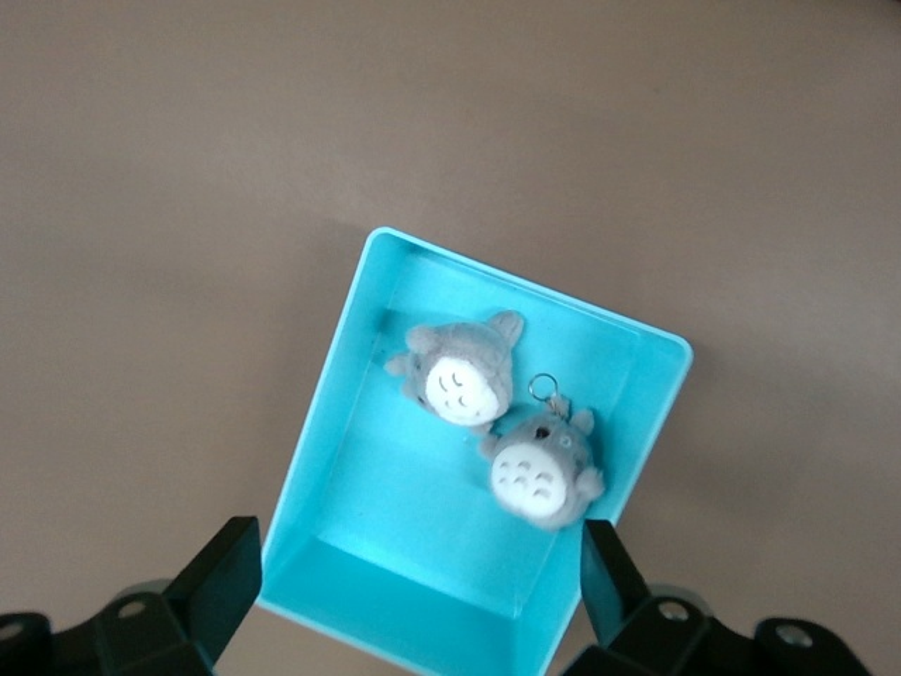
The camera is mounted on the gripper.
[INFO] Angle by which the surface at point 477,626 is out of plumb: 5 deg
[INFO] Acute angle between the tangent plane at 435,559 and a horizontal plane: 0 deg
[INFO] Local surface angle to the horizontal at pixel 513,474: 24 deg
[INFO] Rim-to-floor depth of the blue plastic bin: 0.096 m
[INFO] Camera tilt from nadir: 10 deg
